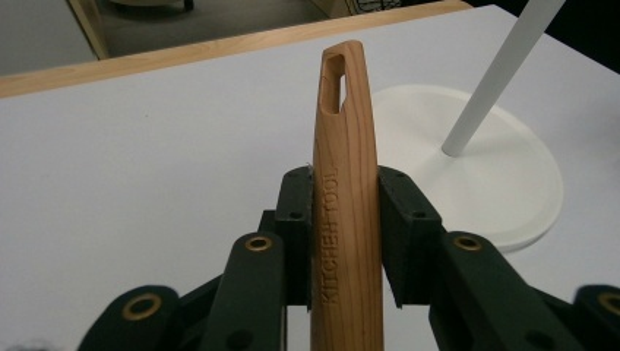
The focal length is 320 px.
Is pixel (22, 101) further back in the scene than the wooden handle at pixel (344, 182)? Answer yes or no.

yes

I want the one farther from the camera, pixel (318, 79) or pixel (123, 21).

pixel (123, 21)

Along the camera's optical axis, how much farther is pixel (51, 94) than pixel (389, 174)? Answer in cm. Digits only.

23.5

